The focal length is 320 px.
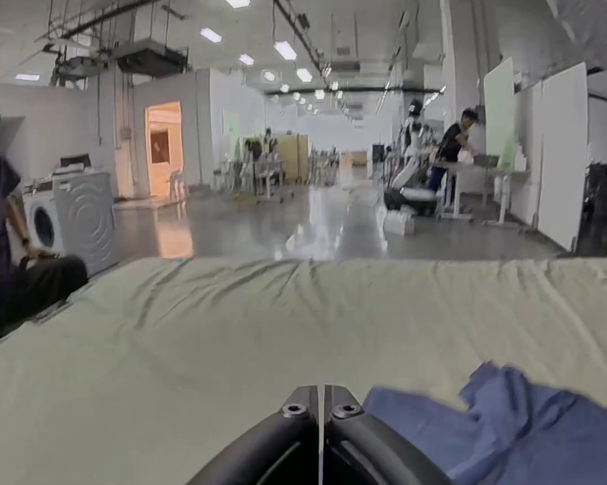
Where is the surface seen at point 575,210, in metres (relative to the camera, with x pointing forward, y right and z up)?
(2.155, 2.437, 0.309)

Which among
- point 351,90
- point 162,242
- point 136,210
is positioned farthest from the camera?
point 351,90

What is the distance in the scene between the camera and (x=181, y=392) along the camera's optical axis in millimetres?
468

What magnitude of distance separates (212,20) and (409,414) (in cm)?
809.6

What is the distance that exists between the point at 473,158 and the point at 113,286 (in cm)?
407.0

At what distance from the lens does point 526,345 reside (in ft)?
1.699

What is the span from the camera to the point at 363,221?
12.932 ft

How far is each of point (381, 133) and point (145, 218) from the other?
536.2cm

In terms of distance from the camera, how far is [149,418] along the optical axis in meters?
0.402

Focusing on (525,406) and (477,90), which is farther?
(477,90)

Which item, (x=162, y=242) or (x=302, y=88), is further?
(x=302, y=88)

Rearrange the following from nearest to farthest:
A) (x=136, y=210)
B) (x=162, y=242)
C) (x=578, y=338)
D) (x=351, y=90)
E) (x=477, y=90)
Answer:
(x=578, y=338), (x=162, y=242), (x=477, y=90), (x=136, y=210), (x=351, y=90)

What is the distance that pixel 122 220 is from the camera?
496.7cm

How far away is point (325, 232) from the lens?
11.754 ft

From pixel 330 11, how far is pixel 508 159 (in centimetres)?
557.1

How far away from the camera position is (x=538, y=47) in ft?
15.324

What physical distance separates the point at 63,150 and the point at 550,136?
28.011ft

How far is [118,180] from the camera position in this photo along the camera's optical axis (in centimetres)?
650.7

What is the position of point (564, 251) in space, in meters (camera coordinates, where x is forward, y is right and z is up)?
(2.323, 2.454, -0.072)

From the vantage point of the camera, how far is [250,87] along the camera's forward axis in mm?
7488

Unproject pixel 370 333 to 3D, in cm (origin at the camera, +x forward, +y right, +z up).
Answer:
(62.9, 13.7, -18.8)

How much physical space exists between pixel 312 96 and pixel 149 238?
530.3cm
